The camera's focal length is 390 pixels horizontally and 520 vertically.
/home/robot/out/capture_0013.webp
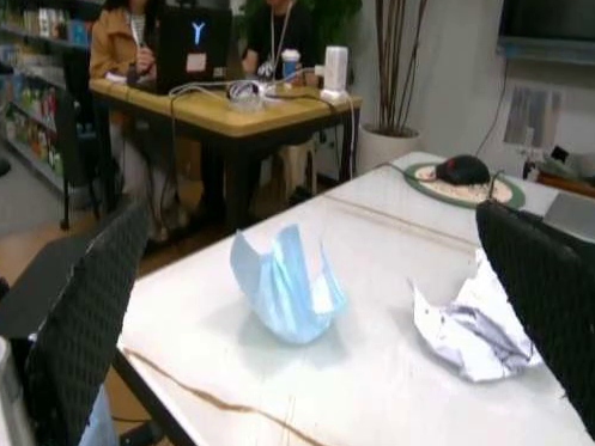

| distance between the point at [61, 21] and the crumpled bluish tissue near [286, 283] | 296.4 cm |
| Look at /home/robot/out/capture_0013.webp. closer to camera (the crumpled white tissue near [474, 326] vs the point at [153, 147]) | the crumpled white tissue near [474, 326] |
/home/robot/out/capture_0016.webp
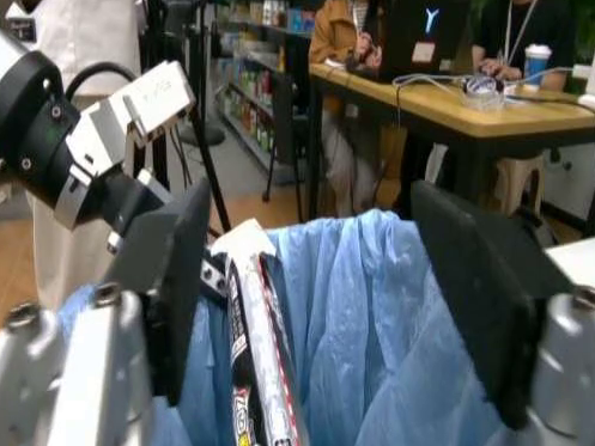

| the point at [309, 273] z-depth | 26.5 cm |
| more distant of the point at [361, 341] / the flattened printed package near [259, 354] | the point at [361, 341] |
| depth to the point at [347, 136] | 188.6 cm |
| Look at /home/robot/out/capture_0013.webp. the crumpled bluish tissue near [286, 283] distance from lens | 34.2 cm |
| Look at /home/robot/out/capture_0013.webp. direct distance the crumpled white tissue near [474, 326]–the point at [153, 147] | 175.8 cm |
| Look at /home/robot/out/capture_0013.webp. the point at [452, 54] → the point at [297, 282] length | 252.2 cm |
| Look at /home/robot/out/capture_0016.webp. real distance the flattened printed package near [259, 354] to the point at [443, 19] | 155.6 cm |
